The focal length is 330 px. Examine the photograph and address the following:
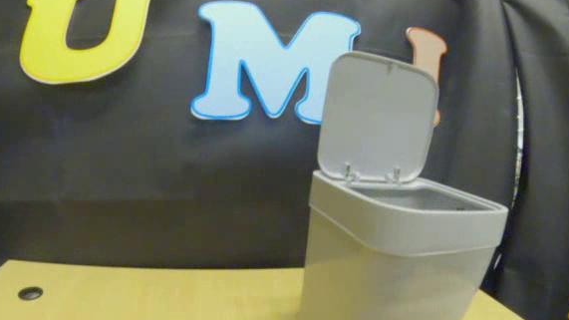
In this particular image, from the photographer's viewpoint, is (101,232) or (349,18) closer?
(101,232)

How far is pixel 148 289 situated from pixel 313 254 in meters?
0.372

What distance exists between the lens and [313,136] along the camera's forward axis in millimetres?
758

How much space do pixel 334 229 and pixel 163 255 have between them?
1.643ft

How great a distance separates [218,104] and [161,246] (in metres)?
0.395

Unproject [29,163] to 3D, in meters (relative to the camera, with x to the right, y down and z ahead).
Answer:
(-0.565, -0.022, 0.552)

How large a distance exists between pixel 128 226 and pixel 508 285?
3.765ft

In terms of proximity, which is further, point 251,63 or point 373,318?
point 251,63

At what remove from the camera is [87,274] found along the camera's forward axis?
568 millimetres

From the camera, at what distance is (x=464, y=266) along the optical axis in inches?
12.10

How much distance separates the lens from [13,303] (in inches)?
15.19

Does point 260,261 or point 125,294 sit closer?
point 125,294

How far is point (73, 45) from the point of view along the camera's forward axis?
566 mm

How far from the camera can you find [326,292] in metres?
0.361

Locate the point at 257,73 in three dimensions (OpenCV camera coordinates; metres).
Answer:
(-0.055, -0.225, 0.698)

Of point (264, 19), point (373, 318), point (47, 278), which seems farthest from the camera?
point (264, 19)

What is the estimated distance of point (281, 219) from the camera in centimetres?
75.7

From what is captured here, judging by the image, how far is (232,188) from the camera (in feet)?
2.339

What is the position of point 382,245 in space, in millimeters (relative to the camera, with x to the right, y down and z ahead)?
(94, 88, 281)

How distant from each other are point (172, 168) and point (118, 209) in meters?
0.165

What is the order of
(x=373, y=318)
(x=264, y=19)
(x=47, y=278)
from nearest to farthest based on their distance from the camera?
(x=373, y=318)
(x=47, y=278)
(x=264, y=19)

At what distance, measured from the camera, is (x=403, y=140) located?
0.510 m

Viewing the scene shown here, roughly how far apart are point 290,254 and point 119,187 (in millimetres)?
459
